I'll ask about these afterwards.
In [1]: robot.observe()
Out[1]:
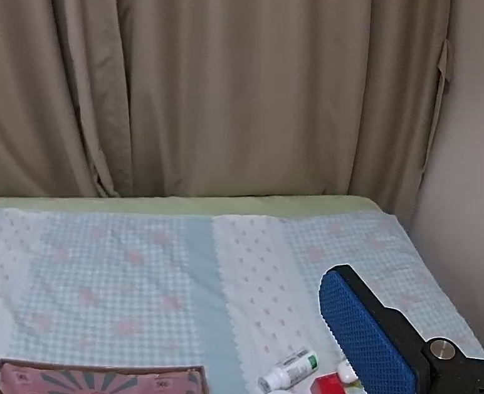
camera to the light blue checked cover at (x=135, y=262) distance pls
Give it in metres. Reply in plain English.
I'd estimate 0.82 m.

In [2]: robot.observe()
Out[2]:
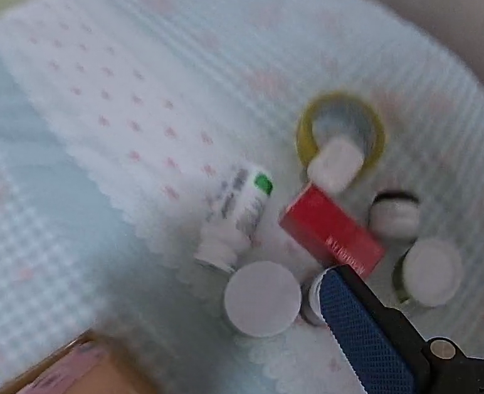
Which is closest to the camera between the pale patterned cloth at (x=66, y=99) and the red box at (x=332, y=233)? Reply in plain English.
Looks like the red box.

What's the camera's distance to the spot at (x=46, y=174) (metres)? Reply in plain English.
0.38 m or so.

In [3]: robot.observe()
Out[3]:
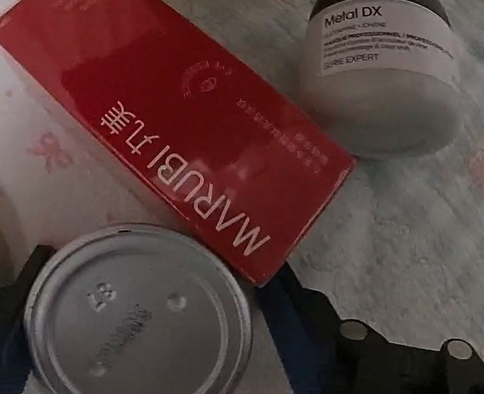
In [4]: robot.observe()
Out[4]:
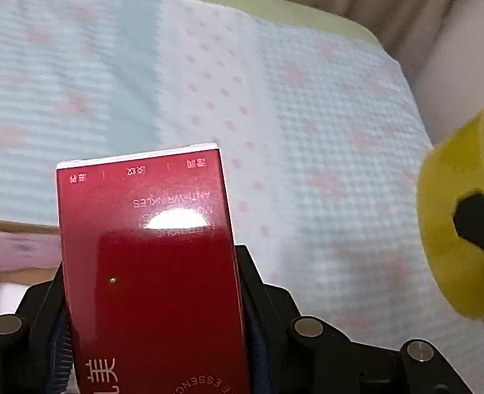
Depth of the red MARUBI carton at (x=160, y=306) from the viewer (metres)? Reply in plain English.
0.08 m or so.

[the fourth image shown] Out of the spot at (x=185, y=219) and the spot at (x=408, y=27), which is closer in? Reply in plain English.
The nearer one is the spot at (x=185, y=219).

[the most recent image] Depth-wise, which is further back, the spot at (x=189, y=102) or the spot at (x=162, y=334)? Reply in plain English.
The spot at (x=189, y=102) is deeper.

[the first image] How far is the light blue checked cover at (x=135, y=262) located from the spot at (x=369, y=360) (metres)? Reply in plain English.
Somewhere around 0.78 m.

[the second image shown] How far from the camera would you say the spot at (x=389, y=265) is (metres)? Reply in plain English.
Estimated at 0.39 m.

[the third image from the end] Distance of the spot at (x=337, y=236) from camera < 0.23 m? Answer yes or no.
no

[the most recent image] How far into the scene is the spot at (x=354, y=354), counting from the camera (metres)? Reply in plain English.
About 0.07 m.

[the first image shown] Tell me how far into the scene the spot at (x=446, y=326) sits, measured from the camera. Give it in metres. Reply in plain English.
The depth is 0.74 m.

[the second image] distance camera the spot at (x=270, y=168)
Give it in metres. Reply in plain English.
About 0.42 m from the camera.

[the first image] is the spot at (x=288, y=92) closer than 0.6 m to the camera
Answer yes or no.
no

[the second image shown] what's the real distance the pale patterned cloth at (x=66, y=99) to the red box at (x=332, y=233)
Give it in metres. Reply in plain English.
The distance is about 0.34 m.

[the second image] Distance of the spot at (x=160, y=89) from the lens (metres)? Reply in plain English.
It's about 0.44 m away.

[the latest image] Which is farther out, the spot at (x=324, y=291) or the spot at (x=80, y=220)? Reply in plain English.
My answer is the spot at (x=324, y=291).

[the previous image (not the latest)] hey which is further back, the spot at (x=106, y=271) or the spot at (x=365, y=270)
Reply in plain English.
The spot at (x=365, y=270) is the more distant one.

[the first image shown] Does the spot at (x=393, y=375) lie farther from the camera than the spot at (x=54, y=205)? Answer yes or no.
no

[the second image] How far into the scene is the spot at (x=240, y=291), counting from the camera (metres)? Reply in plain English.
Approximately 0.33 m.

